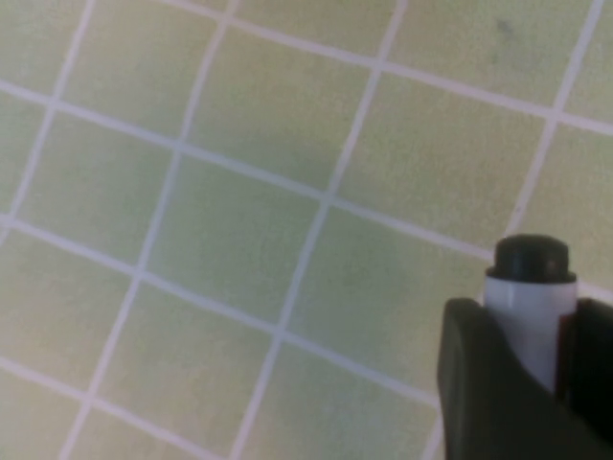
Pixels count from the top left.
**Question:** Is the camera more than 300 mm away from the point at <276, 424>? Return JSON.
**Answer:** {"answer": false}

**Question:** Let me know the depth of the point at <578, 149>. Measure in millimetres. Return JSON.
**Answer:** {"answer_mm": 152}

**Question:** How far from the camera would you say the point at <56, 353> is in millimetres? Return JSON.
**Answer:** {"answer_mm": 186}

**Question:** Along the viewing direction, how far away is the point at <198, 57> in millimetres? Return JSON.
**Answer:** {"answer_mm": 181}

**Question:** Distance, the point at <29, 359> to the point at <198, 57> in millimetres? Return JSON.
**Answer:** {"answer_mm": 111}

